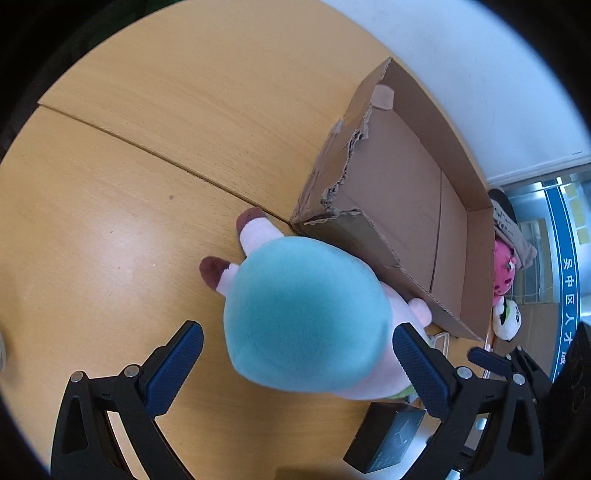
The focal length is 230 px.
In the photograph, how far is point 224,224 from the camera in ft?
0.662

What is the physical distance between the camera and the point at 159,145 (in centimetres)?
17.9

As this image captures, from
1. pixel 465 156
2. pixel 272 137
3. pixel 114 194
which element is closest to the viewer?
pixel 114 194

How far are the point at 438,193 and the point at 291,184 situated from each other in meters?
0.303

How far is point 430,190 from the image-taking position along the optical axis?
1.133 ft

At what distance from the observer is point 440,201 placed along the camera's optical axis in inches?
14.12

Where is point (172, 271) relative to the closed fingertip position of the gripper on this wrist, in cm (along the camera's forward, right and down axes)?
(4.7, -10.6, -1.6)

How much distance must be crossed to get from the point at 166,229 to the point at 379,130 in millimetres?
324

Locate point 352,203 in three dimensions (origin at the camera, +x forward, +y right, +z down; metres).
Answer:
(0.255, 0.067, -0.054)

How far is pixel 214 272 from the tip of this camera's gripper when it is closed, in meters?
0.081

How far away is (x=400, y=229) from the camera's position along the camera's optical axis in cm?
29.2

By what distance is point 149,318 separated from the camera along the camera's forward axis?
163 millimetres

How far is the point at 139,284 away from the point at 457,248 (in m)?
0.507

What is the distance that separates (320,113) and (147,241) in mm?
259

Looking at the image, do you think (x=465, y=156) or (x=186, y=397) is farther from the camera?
(x=465, y=156)

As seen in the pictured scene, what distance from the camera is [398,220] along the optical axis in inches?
11.46

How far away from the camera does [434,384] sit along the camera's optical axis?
64 millimetres

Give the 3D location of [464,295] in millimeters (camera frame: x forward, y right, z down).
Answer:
(364, 347, 94)

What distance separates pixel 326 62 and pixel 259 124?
0.216 meters

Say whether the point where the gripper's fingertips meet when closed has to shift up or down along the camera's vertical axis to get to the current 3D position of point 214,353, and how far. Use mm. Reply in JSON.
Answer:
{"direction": "down", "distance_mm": 60}

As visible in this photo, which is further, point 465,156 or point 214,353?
point 465,156

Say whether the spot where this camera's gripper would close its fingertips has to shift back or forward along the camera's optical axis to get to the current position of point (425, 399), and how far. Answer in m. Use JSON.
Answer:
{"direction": "back", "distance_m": 0.064}

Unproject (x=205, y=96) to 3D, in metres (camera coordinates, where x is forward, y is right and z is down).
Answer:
(0.203, -0.102, -0.175)

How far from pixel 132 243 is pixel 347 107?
0.331 m

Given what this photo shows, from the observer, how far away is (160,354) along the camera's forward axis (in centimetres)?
7.7

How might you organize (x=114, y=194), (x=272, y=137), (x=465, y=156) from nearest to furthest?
(x=114, y=194) < (x=272, y=137) < (x=465, y=156)
